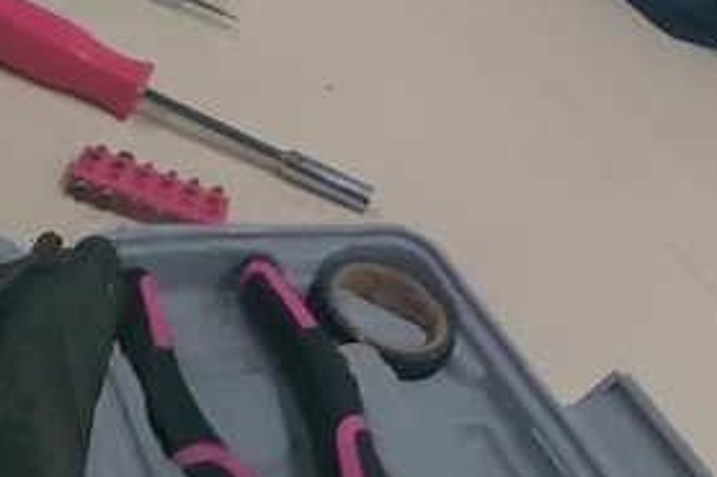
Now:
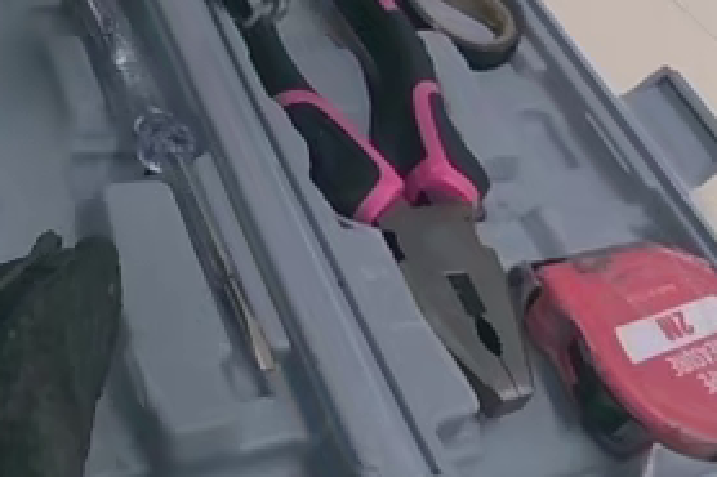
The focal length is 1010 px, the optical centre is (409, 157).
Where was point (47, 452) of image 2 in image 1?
on the gripper
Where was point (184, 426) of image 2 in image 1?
out of view
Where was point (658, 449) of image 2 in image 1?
out of view
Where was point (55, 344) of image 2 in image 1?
on the gripper
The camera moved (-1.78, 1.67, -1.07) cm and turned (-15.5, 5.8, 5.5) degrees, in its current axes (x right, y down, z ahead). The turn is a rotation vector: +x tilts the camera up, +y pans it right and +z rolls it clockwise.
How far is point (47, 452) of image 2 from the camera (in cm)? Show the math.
In image 1: it moves with the camera, so can't triangulate
Depth ≈ 7.8 cm
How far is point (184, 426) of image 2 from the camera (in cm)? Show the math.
In image 1: out of view, so can't triangulate
Depth ≈ 18.7 cm
